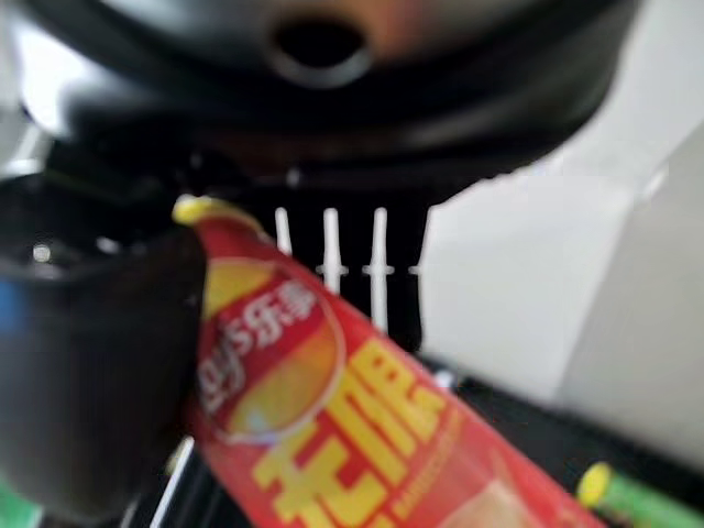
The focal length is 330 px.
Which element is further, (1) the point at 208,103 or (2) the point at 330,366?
(2) the point at 330,366

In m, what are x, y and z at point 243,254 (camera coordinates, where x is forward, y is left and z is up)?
(0.082, 0.026, 0.005)

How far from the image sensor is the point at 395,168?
0.063m

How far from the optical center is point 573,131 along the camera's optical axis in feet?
0.213

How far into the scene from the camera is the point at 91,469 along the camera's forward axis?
67 millimetres

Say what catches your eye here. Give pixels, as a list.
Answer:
- can (330,417)

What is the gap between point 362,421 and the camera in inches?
2.86

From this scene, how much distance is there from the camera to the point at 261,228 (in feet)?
0.310

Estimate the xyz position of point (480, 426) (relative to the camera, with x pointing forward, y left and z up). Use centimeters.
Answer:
(7.8, -3.1, -3.6)

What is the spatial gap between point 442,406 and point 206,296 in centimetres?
6.0

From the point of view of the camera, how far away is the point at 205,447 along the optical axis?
0.239 feet

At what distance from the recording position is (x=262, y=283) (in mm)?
78

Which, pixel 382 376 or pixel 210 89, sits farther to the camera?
pixel 382 376

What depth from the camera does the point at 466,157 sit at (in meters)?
0.062

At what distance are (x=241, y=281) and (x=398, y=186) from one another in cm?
4.2

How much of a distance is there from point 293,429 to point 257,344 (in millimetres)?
20
